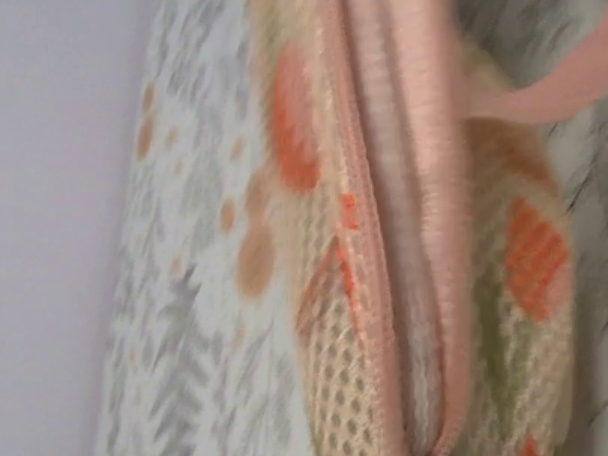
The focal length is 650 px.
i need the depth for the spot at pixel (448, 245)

3.7 inches

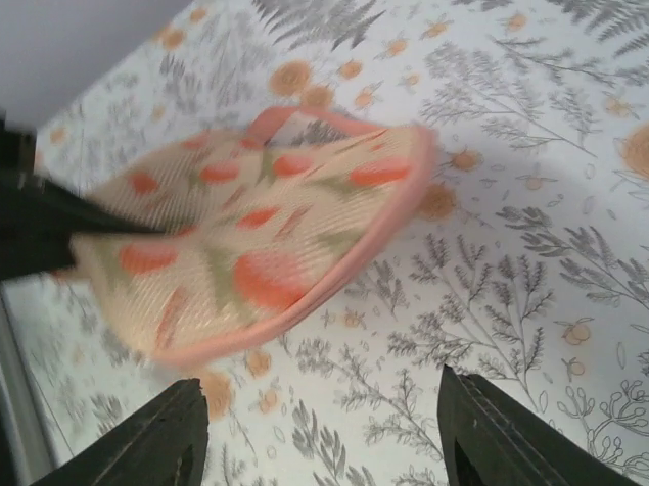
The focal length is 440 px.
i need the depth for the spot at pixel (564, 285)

10.1 inches

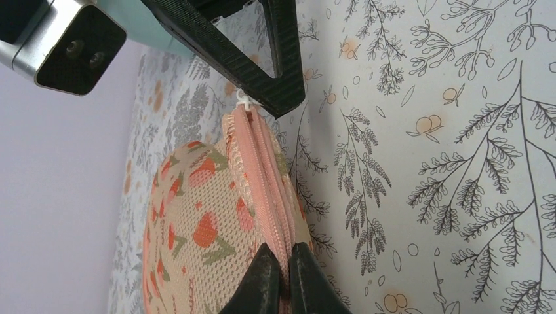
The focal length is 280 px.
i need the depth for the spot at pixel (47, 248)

18.9 inches

